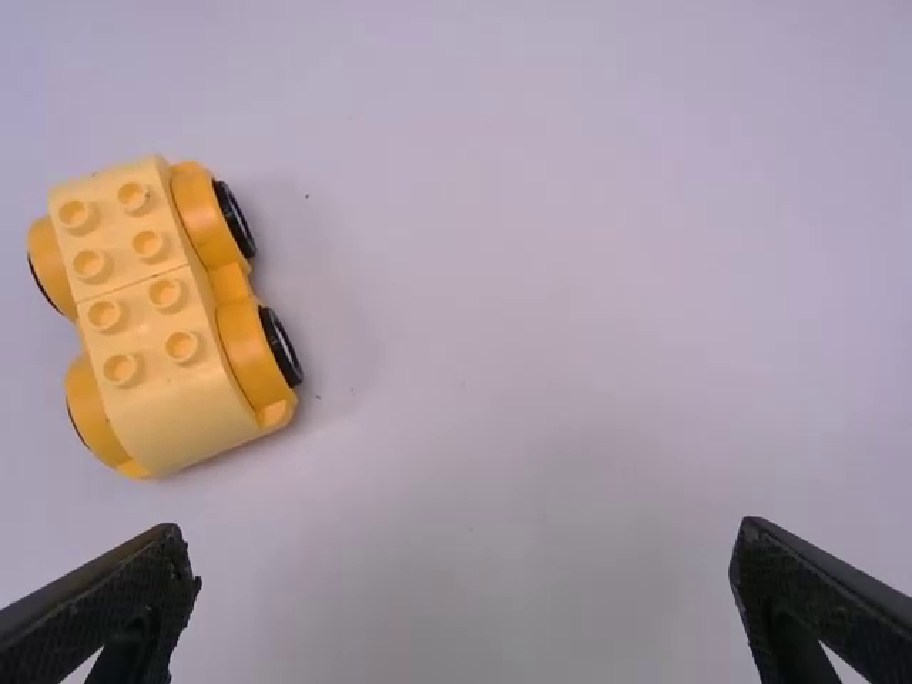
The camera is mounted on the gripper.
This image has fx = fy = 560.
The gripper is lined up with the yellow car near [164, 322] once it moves 0.079 m to the left and 0.014 m up.
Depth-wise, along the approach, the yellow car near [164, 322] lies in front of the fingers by 0.066 m.
